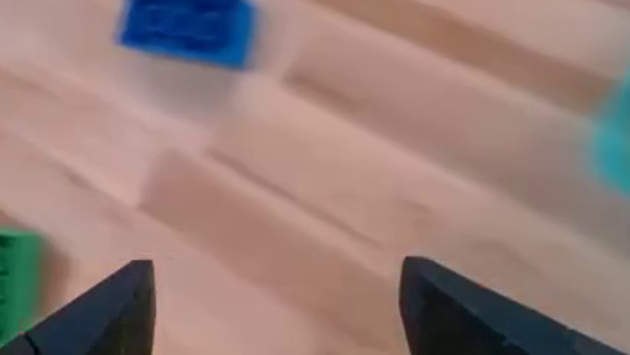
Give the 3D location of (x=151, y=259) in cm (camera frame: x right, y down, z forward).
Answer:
(-8.7, 4.3, 29.9)

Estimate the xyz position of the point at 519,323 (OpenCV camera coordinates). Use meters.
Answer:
(0.027, 0.019, 0.082)

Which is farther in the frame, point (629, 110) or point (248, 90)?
point (248, 90)

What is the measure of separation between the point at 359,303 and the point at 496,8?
0.471ft

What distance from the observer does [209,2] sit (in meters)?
0.275

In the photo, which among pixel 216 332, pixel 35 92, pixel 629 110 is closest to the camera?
pixel 629 110

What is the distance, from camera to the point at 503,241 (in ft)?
0.857

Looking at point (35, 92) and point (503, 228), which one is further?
point (35, 92)

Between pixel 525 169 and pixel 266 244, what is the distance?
0.392ft

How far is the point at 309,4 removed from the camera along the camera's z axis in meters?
0.284

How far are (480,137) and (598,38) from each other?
0.060m

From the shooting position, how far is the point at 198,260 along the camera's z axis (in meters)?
0.292

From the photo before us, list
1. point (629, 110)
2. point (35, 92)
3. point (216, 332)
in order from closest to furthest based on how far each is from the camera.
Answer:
point (629, 110), point (216, 332), point (35, 92)

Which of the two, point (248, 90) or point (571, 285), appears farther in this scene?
point (248, 90)

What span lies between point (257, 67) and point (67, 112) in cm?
11.5

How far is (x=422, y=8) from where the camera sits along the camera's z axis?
272 millimetres

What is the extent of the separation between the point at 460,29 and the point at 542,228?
0.303ft

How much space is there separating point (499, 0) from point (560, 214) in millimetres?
94

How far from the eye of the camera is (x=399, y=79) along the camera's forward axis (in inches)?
10.77

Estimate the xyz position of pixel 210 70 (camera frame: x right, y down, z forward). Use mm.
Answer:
(-54, -55, 294)

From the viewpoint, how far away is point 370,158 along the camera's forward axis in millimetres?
275

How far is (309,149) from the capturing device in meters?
0.282

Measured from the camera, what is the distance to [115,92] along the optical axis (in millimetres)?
307
